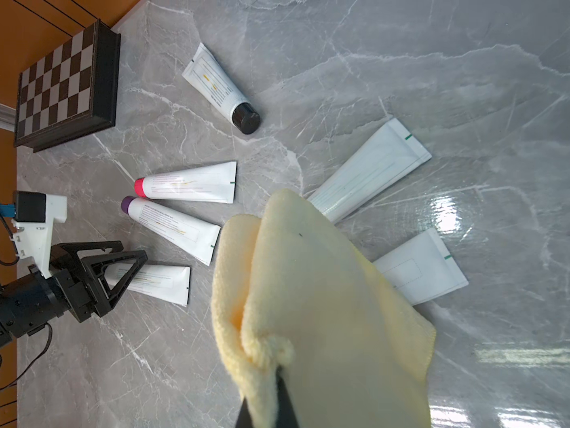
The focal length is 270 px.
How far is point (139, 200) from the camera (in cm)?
39.5
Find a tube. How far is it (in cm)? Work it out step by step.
Position in the image: (392, 152)
Edge pixels: (350, 157), (381, 191)
Apparent size = sqrt((381 - 350)^2 + (191 - 157)^2) = 46 px
Physical size: about 4.2 cm
Distance = focal length * physical size / apparent size = 270 * 4.2 / 46 = 24.7 cm
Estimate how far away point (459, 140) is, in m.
0.229
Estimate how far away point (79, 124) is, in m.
0.492
